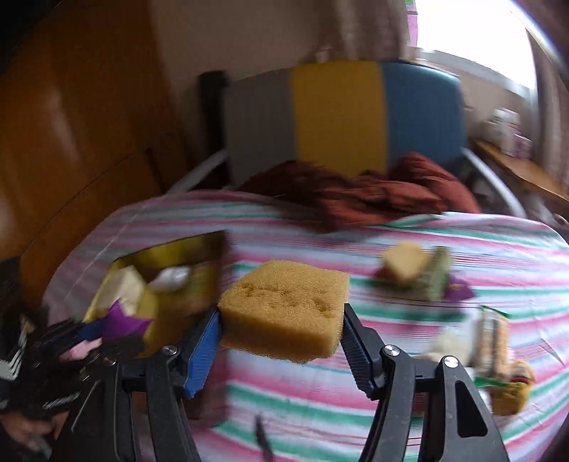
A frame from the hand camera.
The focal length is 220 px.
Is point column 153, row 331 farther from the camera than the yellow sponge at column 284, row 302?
Yep.

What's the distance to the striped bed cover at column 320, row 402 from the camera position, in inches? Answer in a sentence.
In camera coordinates, the striped bed cover at column 320, row 402 has a depth of 7.1 inches.

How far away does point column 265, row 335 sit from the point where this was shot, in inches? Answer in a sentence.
Point column 265, row 335 lies at roughly 4.0 inches from the camera.

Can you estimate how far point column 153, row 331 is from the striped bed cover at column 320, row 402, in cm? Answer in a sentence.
Going straight from the striped bed cover at column 320, row 402 to point column 153, row 331 covers 25.9 centimeters.

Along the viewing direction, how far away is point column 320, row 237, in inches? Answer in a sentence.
Measured from the camera, point column 320, row 237 is 14.5 inches away.

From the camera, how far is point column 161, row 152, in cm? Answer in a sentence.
The camera is separated from point column 161, row 152 by 114.6 centimeters.

